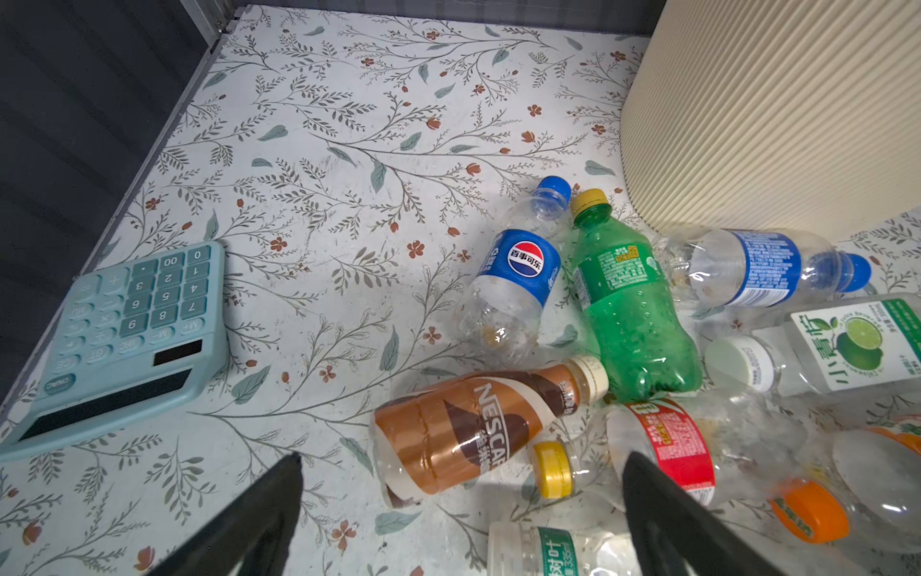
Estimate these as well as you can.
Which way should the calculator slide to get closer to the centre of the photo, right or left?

right

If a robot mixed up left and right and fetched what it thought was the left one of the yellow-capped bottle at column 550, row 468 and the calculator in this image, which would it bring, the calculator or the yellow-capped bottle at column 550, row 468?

the yellow-capped bottle

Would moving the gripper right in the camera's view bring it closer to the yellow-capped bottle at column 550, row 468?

yes

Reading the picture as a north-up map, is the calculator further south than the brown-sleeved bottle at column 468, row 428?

no

